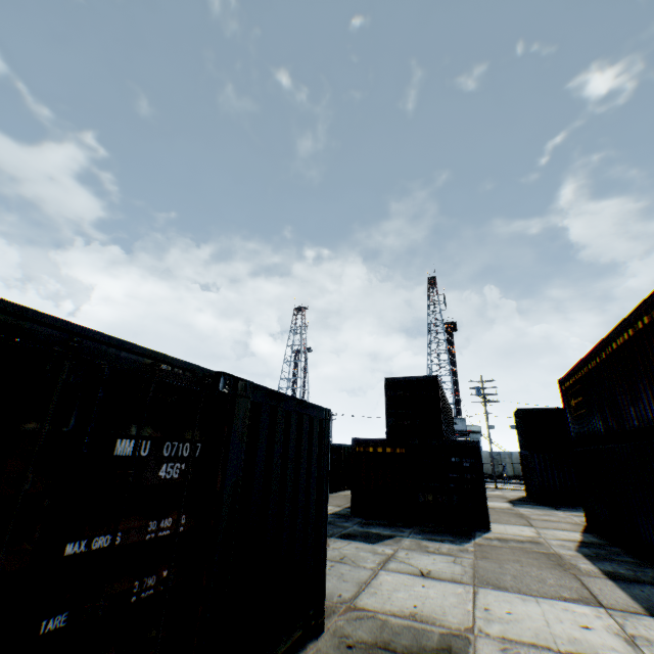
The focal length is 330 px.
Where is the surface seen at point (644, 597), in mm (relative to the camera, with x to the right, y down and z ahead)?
(5985, 5098, 6168)

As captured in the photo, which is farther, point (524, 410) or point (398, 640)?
point (524, 410)

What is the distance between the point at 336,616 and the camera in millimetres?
4957

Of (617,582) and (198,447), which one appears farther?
(617,582)

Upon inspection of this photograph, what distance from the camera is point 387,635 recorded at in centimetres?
450

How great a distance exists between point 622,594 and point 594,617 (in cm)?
177

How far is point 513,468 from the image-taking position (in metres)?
41.4

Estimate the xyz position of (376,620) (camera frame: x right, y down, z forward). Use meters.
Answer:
(0.74, 4.39, 4.88)

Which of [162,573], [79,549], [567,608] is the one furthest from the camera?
[567,608]

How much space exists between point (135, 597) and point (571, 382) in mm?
16375

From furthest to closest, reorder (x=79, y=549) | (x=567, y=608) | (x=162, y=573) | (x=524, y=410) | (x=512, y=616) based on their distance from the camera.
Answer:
(x=524, y=410)
(x=567, y=608)
(x=512, y=616)
(x=162, y=573)
(x=79, y=549)

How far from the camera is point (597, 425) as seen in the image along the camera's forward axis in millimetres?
11547

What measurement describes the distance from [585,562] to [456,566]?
3607 millimetres

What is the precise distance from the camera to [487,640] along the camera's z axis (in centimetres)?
448

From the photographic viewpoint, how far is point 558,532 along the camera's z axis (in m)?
11.6

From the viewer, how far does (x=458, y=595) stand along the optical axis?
592 centimetres

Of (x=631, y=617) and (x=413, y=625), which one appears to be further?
(x=631, y=617)

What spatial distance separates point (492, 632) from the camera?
470 cm

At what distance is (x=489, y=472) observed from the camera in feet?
138

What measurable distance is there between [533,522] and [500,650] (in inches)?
458

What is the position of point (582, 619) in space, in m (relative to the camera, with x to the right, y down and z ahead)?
(4.05, 4.63, 5.18)

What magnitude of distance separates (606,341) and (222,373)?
11800mm

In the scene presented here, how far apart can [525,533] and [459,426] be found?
132 ft
